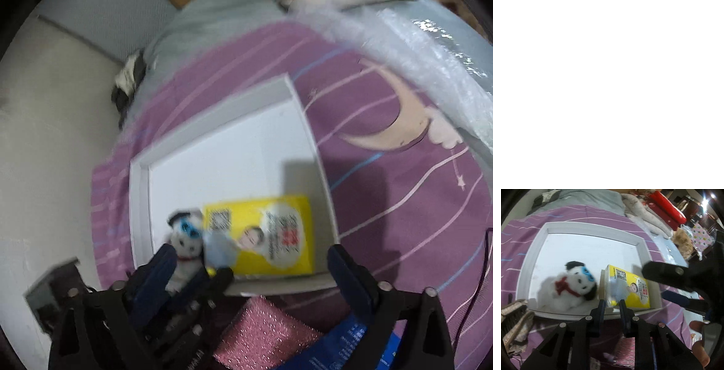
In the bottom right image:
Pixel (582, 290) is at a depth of 121 millimeters.
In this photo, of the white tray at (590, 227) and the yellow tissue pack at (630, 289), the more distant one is the white tray.
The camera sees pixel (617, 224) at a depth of 225 millimeters.
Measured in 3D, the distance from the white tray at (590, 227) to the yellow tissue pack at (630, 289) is 162 millimeters.
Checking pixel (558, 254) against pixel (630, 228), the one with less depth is pixel (558, 254).
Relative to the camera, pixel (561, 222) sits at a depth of 135 millimeters.
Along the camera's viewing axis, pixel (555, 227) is 141 millimeters out.
